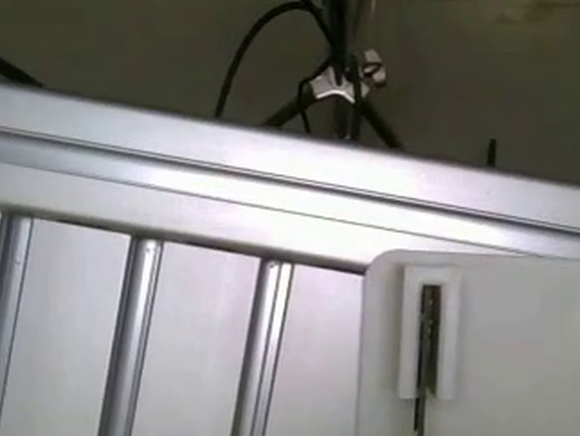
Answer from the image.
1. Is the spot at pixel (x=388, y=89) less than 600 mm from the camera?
nope
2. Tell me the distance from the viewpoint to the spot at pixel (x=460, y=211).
213 mm
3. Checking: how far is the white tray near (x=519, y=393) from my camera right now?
197 mm
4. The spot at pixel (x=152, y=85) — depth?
1112 mm
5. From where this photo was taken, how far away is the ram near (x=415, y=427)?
181 mm
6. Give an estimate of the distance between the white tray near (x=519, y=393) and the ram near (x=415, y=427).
38 mm
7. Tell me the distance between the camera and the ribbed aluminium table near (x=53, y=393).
215 mm
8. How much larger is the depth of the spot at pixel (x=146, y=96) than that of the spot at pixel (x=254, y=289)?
895 mm
